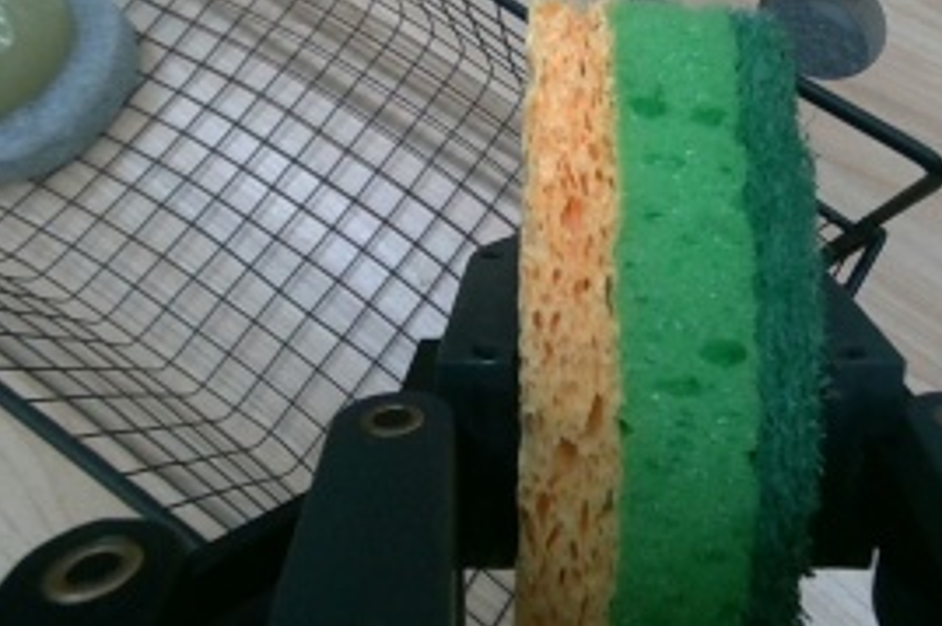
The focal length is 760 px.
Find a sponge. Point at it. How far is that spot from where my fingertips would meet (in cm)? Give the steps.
Where the fingertips would meet: pixel (633, 292), depth ≈ 11.2 cm
Sponge: pixel (670, 309), depth ≈ 6.5 cm
Ahead = object depth - fingertip depth = 6.5 - 11.2 = -4.7 cm
Right of the fingertips ≈ 0.0 cm
Down from the fingertips ≈ -0.1 cm
Distance = √(ahead² + right² + down²) = √((-4.7)² + 0.0² + (-0.1)²) = 4.7 cm
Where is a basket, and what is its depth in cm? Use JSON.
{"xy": [180, 292], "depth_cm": 24.6}
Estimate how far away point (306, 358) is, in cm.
24.2
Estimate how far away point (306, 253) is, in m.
0.252
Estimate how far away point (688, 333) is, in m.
0.065
